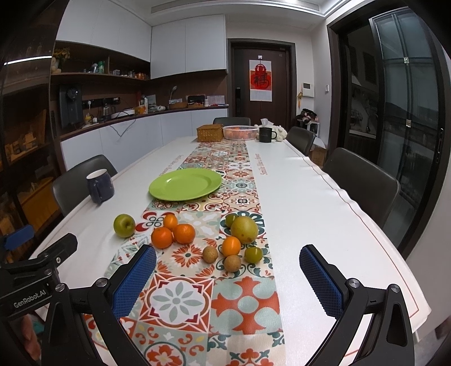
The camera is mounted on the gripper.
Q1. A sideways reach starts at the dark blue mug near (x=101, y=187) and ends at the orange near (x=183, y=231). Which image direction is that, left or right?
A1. Right.

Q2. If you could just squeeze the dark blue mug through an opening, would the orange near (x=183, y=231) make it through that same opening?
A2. Yes.

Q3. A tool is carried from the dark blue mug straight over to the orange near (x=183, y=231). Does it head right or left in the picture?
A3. Right.

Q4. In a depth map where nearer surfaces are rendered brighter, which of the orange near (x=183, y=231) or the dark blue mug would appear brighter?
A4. The orange.

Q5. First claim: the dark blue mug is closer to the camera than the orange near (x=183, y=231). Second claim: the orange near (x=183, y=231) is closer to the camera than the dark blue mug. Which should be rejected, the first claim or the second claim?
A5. The first claim.

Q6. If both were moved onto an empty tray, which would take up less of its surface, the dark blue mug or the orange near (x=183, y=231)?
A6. The orange.

